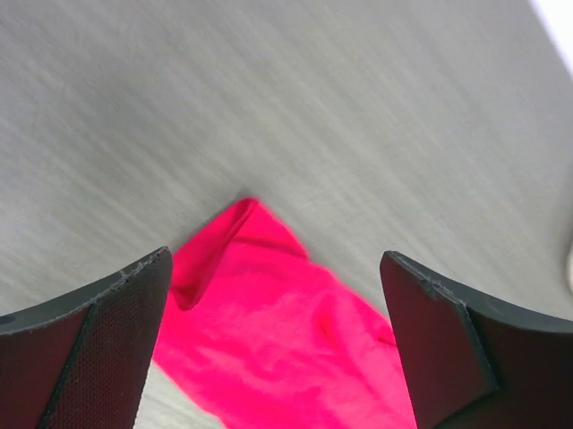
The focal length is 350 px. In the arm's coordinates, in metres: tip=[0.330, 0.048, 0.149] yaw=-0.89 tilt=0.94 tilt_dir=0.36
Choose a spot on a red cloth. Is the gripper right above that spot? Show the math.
Red cloth: at (267, 341)
Where the gripper would land: (213, 240)
Offset right in the picture ≈ 0.046 m
Offset up in the picture ≈ -0.086 m
Picture right, in the arm's axes = (cos(yaw), sin(yaw)) = (cos(-0.89), sin(-0.89)) = (0.629, -0.777)
Picture up, in the arm's axes = (-sin(yaw), cos(yaw)) = (0.777, 0.629)
Move = offset right × picture right + offset up × picture up = 0.046 × (0.629, -0.777) + (-0.086) × (0.777, 0.629) = (-0.038, -0.090) m
Goal = tip + move = (0.330, 0.048) + (-0.038, -0.090) = (0.292, -0.042) m
Length of the move = √((-0.038)² + (-0.090)²) = 0.098 m
Lined up (within 0.02 m)? 0.098 ≥ 0.02, so no
